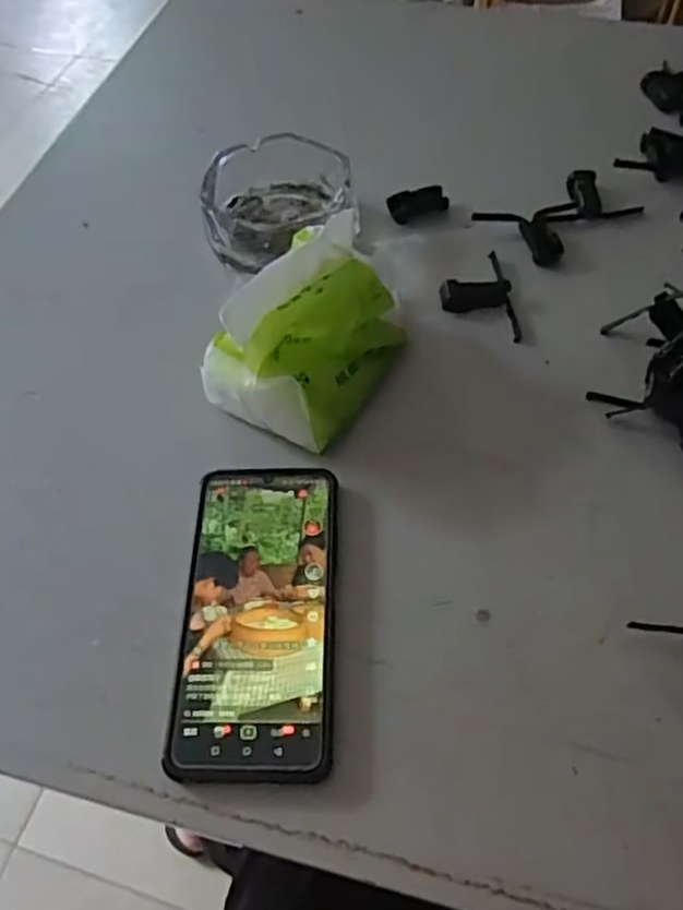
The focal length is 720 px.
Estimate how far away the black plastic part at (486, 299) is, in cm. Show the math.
Edges: (442, 283), (520, 341)
Real span parallel to the image plane: about 6.8 cm
Span in the image = sqrt((520 - 442)^2 + (341 - 283)^2) = 97 px
Depth = focal length * real span / span in the image = 720 * 6.8 / 97 = 50.5 cm
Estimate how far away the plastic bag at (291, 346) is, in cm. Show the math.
Edges: (351, 210), (222, 410)
Real span parallel to the image plane: about 14.4 cm
Span in the image = sqrt((351 - 222)^2 + (410 - 210)^2) = 238 px
Depth = focal length * real span / span in the image = 720 * 14.4 / 238 = 43.6 cm
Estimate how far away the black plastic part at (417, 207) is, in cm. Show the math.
Edges: (390, 215), (447, 196)
Real span parallel to the image plane: about 4.7 cm
Span in the image = sqrt((447 - 390)^2 + (215 - 196)^2) = 60 px
Depth = focal length * real span / span in the image = 720 * 4.7 / 60 = 56.4 cm
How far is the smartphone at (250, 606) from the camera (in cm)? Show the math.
Edges: (254, 470), (246, 783)
Real span parallel to the image plane: about 16.8 cm
Span in the image = sqrt((254 - 246)^2 + (783 - 470)^2) = 313 px
Depth = focal length * real span / span in the image = 720 * 16.8 / 313 = 38.6 cm
